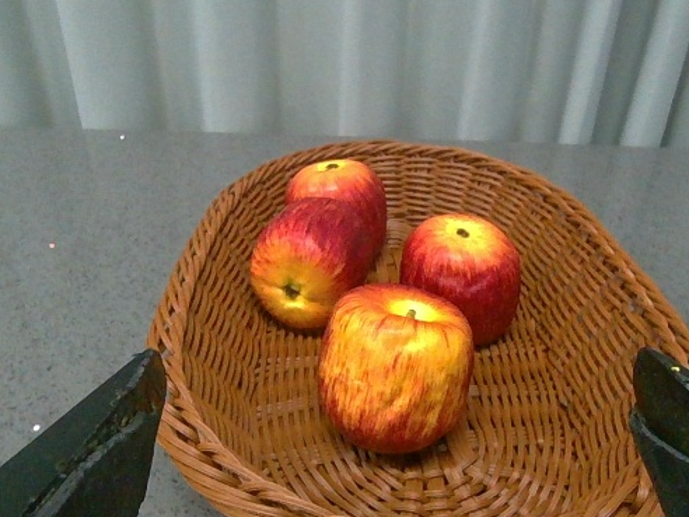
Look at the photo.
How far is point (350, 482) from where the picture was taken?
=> 24.3 cm
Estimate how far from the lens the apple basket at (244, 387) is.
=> 28.0 cm
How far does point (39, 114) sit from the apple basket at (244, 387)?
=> 58.6 cm
